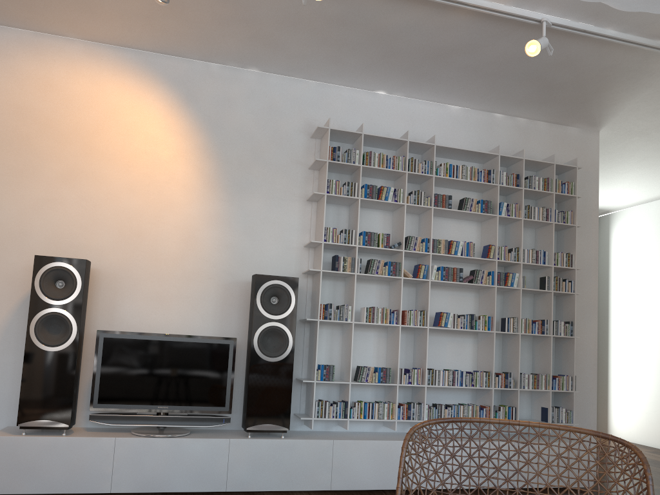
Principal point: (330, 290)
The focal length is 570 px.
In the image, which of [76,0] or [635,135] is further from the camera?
[635,135]

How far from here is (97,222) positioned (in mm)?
3624

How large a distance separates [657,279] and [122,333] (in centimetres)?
573

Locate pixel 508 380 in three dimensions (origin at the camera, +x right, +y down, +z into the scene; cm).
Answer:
(127, 64, 407)

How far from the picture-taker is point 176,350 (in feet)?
11.5

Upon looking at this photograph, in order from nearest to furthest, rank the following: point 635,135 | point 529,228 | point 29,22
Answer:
1. point 29,22
2. point 529,228
3. point 635,135

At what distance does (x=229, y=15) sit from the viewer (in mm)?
3313

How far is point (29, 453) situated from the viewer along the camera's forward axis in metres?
3.11

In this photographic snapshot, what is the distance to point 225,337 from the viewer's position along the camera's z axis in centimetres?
359

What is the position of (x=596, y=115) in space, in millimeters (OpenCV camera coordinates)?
(2057, -1348, 4398)

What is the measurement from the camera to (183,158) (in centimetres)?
380

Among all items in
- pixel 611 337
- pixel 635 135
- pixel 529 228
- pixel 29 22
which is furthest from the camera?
pixel 611 337

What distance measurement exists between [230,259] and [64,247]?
3.37ft

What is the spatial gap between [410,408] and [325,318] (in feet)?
2.77

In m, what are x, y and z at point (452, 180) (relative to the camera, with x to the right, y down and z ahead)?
(0.88, -0.79, 4.09)

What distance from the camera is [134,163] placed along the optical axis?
12.2ft

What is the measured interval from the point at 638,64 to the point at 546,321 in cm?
179

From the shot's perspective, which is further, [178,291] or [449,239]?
[449,239]

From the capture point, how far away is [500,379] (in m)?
4.04

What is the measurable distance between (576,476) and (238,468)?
222 cm

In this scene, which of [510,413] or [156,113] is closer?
[156,113]

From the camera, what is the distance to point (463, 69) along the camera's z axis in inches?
150

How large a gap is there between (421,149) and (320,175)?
0.79m
